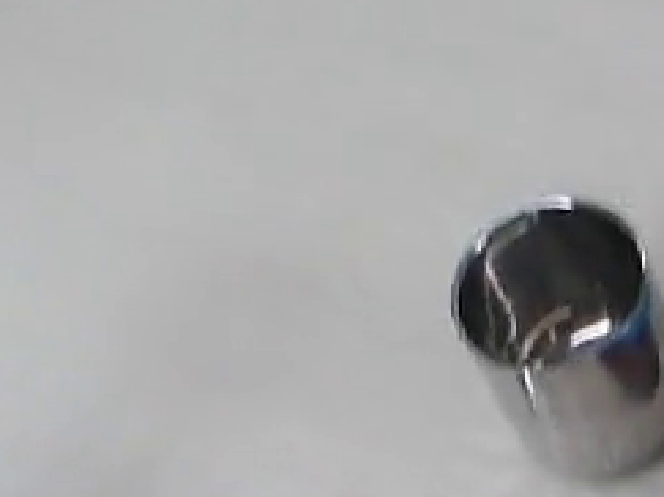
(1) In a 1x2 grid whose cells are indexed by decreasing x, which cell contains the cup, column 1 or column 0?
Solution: column 0
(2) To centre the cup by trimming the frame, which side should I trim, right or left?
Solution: left
